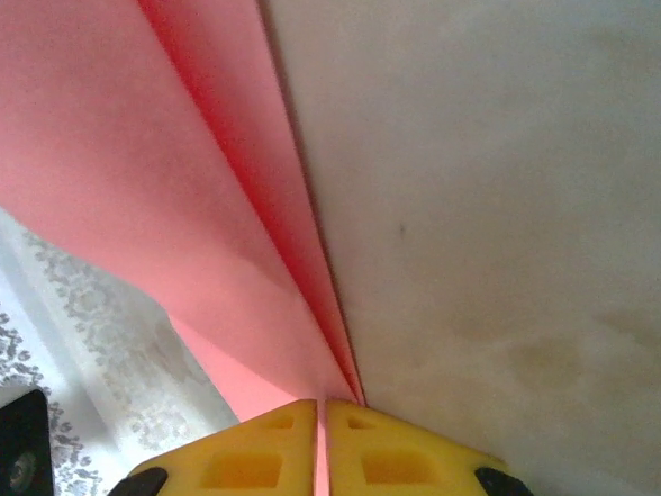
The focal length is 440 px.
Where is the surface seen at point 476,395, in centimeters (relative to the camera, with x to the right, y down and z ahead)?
(2.0, 2.1, 6.2)

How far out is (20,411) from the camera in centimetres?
12.1

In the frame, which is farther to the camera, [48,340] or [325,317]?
[48,340]

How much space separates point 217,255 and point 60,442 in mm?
691

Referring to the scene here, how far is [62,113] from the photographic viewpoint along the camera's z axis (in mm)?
89

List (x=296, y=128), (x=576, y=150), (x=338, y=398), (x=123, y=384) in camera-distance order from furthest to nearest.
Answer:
(x=123, y=384) > (x=338, y=398) > (x=296, y=128) > (x=576, y=150)

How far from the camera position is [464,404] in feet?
0.212

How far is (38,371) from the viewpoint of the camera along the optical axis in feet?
2.011

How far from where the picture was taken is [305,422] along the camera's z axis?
3.03 inches

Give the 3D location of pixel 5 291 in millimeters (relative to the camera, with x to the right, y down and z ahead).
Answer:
(-458, 62, 604)

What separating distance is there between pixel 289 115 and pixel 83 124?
0.050 metres

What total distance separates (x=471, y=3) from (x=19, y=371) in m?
0.741

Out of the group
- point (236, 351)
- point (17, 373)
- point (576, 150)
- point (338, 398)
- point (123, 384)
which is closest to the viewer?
point (576, 150)

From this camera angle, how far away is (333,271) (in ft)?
0.244

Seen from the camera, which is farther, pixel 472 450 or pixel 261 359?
pixel 261 359

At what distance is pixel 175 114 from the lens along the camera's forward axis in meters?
0.081

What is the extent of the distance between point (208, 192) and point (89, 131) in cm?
2.9

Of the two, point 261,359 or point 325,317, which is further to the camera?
point 261,359

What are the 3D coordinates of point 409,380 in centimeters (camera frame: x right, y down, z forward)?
(1.3, 2.2, 7.2)

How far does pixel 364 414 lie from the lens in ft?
0.264

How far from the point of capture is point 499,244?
0.163ft

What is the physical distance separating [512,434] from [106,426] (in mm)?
715
